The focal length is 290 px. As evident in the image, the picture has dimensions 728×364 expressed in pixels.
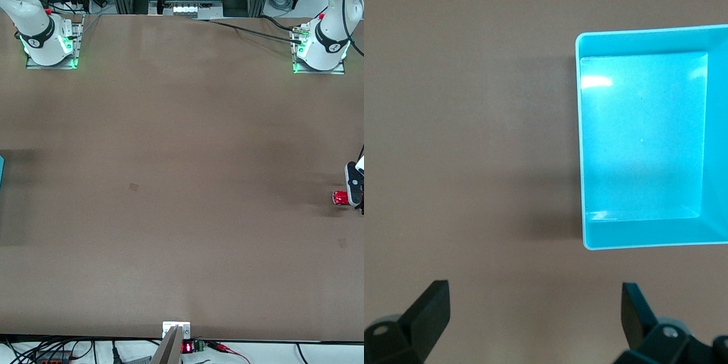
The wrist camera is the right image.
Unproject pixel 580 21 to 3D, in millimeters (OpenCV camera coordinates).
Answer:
(58, -269, 489)

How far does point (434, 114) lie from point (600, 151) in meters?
0.304

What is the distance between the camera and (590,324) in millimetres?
595

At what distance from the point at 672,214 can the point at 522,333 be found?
389mm

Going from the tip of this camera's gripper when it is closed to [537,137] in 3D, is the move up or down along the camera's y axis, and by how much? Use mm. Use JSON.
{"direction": "up", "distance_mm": 140}

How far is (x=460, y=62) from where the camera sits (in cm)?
51.2

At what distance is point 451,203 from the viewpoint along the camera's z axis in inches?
22.13

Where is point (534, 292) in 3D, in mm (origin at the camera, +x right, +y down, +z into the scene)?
(-22, 222, 588)

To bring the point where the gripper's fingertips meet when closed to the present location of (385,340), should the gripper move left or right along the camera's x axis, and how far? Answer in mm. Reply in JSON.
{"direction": "left", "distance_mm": 51}

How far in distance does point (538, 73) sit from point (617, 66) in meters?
0.136

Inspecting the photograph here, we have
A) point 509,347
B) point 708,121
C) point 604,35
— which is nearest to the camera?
point 604,35

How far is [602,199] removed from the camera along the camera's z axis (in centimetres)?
54.4

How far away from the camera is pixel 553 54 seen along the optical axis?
0.501 meters

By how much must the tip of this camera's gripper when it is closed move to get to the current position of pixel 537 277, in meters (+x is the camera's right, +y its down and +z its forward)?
(-0.013, 0.130, 0.418)

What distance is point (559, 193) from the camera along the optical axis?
1.793ft

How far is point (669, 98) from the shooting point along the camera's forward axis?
50.3 cm

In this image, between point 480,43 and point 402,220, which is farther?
point 402,220

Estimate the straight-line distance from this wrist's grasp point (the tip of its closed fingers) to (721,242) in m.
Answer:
0.395

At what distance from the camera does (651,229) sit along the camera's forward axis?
501mm

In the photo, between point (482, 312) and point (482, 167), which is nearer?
point (482, 167)

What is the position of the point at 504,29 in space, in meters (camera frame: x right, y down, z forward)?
(-0.071, -0.259, 0.498)

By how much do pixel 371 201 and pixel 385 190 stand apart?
37mm

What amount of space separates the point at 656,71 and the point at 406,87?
437 millimetres

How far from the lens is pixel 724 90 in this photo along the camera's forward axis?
1.468 feet

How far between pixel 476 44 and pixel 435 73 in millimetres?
88

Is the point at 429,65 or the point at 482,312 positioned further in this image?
the point at 482,312

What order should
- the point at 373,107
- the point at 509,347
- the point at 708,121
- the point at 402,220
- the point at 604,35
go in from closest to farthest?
the point at 604,35 < the point at 708,121 < the point at 373,107 < the point at 402,220 < the point at 509,347
